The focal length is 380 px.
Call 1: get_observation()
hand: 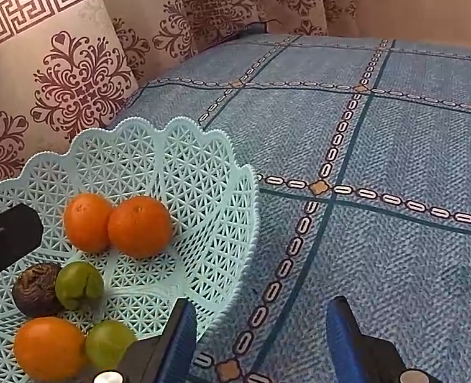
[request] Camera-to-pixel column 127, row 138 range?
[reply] 264 mm.
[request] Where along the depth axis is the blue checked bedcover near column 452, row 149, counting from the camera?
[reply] 241 mm.
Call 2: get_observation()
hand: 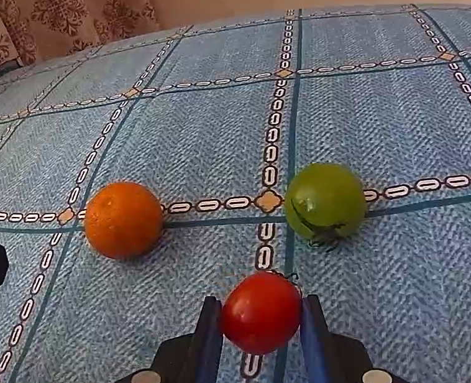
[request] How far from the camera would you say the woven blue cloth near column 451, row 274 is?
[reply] 133 mm.
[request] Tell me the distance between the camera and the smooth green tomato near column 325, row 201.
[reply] 149 mm.
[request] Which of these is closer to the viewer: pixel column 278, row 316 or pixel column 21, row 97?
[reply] Pixel column 278, row 316.
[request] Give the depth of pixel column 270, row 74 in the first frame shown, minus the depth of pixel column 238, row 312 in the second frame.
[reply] 271 mm.
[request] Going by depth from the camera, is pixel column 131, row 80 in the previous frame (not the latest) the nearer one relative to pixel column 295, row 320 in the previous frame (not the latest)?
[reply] No.
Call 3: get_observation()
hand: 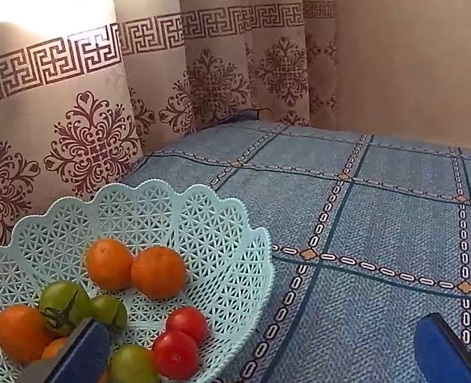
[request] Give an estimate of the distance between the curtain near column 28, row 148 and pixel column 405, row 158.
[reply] 457 mm.
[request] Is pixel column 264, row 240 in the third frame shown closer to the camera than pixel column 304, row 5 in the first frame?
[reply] Yes.
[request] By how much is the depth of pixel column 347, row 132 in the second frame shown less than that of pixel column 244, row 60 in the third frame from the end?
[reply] 220 mm.
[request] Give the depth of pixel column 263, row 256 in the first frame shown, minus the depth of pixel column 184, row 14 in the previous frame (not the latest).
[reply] -790 mm.
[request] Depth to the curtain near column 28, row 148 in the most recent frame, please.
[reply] 411 mm.
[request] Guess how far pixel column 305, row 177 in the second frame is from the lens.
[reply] 158 mm.
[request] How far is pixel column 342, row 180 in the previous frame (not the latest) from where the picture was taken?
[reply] 151 mm.
